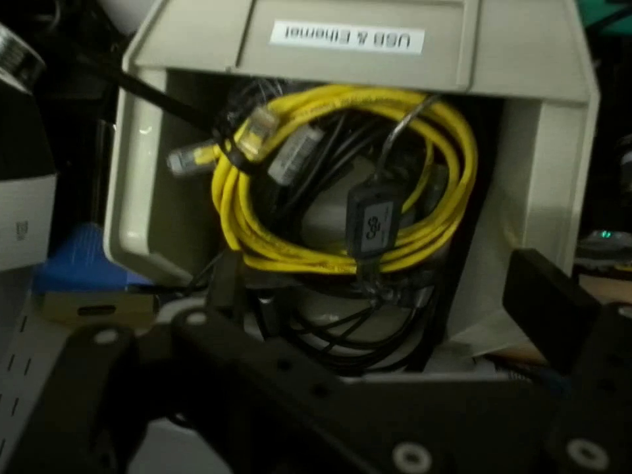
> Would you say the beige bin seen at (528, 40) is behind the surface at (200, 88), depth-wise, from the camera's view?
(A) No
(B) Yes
A
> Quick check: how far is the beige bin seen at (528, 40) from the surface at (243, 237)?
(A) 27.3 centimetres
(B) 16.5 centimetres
B
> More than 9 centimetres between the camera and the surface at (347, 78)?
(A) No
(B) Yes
B
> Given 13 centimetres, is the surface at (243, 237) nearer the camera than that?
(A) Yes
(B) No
B
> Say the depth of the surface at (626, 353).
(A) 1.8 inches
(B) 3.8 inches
B
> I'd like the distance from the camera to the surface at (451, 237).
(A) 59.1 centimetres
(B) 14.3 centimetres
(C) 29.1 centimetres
C
